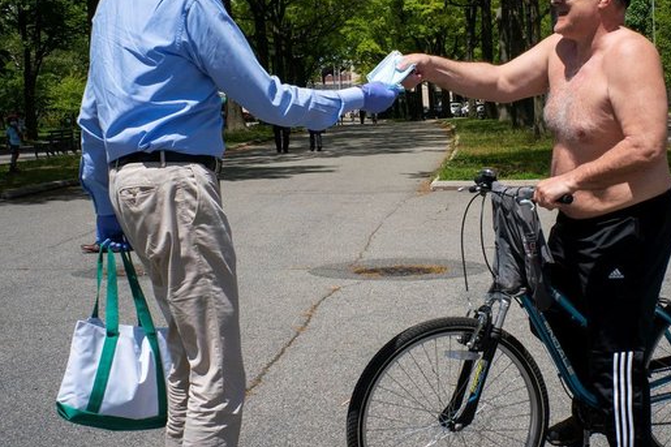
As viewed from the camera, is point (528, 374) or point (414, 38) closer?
point (528, 374)

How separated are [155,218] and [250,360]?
291cm

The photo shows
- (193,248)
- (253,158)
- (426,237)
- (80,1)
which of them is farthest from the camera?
(80,1)

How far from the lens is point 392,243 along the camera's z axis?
10838 mm

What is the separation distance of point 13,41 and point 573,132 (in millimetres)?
55381

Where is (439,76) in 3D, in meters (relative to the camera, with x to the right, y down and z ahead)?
(0.40, -0.56, 3.86)

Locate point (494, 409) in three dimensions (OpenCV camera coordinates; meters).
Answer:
(0.57, 0.67, 3.70)

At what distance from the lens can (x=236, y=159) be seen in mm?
27171

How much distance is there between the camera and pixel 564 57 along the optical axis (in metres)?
3.75

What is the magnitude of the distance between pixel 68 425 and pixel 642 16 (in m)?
61.0

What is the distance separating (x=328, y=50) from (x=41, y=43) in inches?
943

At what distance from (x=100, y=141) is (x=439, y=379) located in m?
1.44

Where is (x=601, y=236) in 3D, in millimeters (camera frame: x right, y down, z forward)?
(935, 46, 3578)

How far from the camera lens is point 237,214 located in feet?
46.0

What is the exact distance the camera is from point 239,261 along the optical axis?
10.0m

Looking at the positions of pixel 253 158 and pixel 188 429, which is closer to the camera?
pixel 188 429

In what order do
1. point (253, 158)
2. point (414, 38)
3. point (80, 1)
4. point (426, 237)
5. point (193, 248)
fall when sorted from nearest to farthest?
point (193, 248), point (426, 237), point (253, 158), point (80, 1), point (414, 38)

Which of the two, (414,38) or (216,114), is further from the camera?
(414,38)

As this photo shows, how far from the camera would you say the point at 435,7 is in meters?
44.5

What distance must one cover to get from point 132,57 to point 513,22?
30.5m

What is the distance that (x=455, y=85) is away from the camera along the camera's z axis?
3945mm

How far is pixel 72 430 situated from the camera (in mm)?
4982

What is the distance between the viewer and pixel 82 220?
14.0 meters
